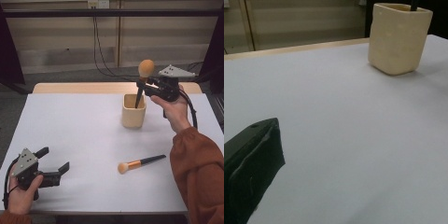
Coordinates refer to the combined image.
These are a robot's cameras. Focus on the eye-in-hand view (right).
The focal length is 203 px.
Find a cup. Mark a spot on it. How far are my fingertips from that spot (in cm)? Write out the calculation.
Where the fingertips would meet: pixel (374, 125), depth ≈ 11.4 cm
Cup: pixel (399, 37), depth ≈ 32.6 cm
Ahead = object depth − fingertip depth = 32.6 − 11.4 = 21.2 cm
Right of the fingertips ≈ 5.8 cm
Down from the fingertips ≈ -12.8 cm
Total distance = √(ahead² + right² + down²) = √(21.2² + 5.8² + (-12.8)²) = 25.4 cm
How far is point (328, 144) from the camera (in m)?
0.214
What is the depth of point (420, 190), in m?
0.177
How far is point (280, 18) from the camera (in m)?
1.385
